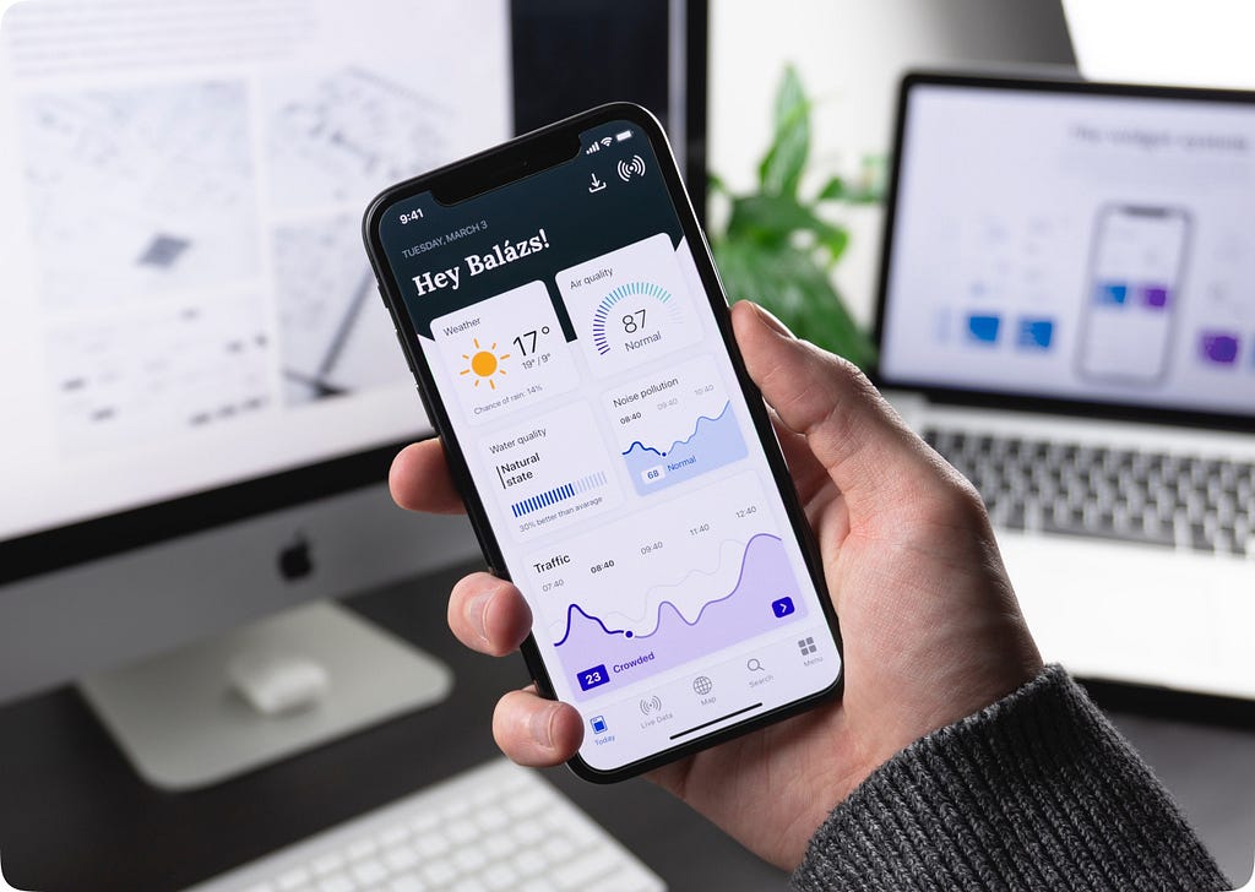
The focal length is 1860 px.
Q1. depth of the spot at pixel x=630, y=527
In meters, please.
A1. Close to 0.42 m.

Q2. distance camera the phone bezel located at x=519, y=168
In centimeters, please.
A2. Looks like 41 cm.

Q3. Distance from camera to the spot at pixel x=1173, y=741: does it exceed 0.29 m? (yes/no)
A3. Yes.

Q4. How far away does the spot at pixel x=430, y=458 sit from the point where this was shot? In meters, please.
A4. The camera is 0.42 m from the spot at pixel x=430, y=458.

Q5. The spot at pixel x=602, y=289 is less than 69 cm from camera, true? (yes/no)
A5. Yes.

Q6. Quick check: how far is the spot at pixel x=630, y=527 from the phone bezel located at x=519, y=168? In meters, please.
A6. I get 0.08 m.

